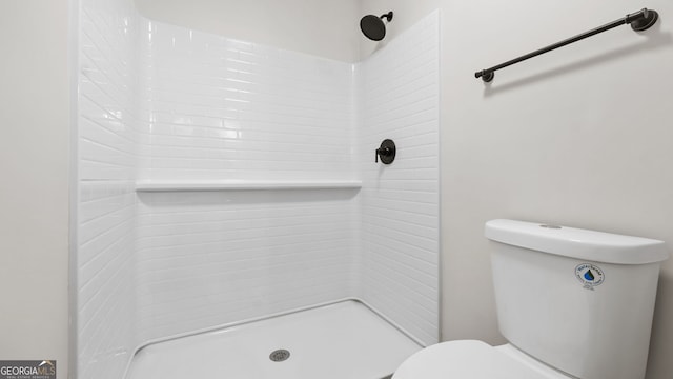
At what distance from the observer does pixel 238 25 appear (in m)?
1.57

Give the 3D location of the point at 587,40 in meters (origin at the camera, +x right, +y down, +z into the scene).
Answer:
(0.72, -0.43, 0.79)

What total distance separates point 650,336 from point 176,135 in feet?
6.23

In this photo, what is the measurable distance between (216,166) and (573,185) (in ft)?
5.05

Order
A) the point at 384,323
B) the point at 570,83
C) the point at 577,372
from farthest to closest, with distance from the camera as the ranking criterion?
the point at 384,323
the point at 570,83
the point at 577,372

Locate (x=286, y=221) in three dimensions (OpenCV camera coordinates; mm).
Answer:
(-306, 196, 1697)

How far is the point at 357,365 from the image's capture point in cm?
127

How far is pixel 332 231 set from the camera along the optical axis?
6.00 ft

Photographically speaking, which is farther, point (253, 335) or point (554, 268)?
point (253, 335)

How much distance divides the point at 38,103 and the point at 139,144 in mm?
775

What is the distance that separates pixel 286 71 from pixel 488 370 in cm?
169

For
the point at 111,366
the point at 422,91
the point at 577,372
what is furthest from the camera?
the point at 422,91

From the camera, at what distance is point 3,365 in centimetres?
64

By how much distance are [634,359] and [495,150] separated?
0.68 metres

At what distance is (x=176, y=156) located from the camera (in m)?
1.45

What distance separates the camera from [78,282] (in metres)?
0.71

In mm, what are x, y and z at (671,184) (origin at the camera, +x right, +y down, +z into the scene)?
(790, -11, 654)

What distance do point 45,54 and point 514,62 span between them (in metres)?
1.32

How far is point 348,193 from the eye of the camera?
187 cm

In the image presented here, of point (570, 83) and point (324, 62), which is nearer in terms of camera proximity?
point (570, 83)

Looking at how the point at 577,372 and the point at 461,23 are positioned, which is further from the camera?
the point at 461,23

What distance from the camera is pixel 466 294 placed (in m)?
1.16

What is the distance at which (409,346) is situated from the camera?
140 cm
